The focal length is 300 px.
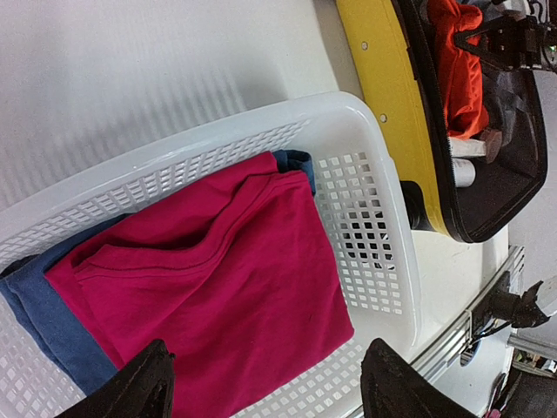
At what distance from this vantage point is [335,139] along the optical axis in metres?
0.240

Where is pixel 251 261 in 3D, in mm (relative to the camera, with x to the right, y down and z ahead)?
(-16, 46, 240)

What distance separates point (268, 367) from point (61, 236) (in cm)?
19.8

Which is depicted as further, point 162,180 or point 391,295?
point 391,295

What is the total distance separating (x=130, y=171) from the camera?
145mm

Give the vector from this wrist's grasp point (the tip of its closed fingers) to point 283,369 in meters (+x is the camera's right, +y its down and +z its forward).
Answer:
(0.012, 0.096, 0.147)

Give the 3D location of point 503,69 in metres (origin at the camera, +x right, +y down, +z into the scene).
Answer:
(0.287, -0.167, 0.263)

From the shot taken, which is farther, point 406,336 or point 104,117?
point 406,336

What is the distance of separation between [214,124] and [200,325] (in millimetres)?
158

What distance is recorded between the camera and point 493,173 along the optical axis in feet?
1.357

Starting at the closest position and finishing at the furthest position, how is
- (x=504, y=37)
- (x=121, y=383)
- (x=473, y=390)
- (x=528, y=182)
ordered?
(x=121, y=383), (x=504, y=37), (x=528, y=182), (x=473, y=390)

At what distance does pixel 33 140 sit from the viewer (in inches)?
7.76

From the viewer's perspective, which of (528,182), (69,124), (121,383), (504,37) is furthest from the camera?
(528,182)

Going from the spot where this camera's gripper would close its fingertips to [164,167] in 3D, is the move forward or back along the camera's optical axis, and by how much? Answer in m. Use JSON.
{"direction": "forward", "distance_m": 0.068}

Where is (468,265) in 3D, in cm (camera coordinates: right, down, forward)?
(37.8, 11.6, 47.7)

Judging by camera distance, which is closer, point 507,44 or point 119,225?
point 119,225

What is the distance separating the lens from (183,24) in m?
0.247

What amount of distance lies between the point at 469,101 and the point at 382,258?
233 millimetres

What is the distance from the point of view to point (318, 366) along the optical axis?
26.9 centimetres

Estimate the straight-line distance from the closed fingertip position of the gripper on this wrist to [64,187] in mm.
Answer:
128

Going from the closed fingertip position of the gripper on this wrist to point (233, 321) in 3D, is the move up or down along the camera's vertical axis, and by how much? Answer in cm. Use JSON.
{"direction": "down", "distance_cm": 4.4}

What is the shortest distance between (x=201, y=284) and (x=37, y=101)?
218 mm

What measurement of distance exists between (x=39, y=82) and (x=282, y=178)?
0.238m

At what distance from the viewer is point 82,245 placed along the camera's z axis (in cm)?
18.1

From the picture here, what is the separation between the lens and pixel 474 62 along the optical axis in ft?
0.910

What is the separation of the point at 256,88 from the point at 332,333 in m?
0.251

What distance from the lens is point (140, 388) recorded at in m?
0.068
